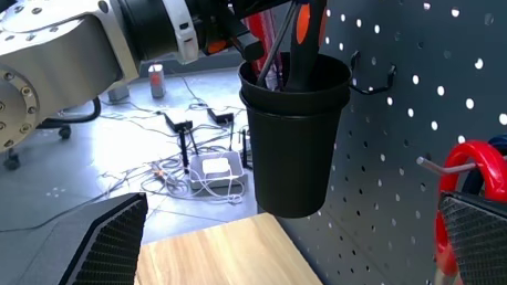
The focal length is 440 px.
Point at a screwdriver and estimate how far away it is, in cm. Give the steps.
Pixel: (310, 22)
Edge pixels: (292, 35), (320, 41)
Size in the image = √((320 - 292)² + (41 - 35)²) = 29 px
Physical size ≈ 1.9 cm
Depth = focal length × physical size / size in the image = 440 × 1.9 / 29 = 28.8 cm
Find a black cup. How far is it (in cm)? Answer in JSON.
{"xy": [292, 124], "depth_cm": 29.6}
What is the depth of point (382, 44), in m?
0.309
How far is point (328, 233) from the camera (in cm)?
47.8
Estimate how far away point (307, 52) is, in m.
0.294
